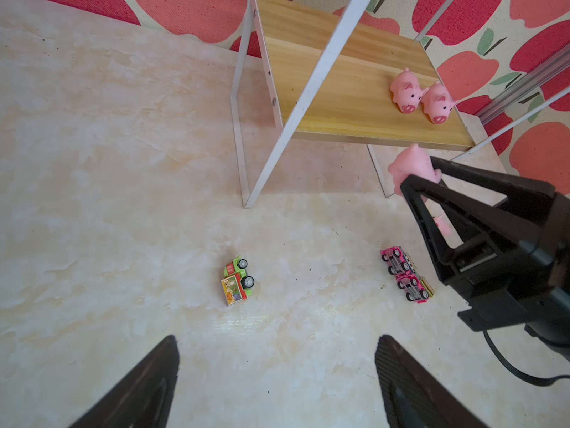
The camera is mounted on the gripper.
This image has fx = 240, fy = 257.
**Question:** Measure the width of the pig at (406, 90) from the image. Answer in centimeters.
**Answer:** 4.3 centimeters.

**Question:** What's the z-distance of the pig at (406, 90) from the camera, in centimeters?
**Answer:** 28.6 centimeters.

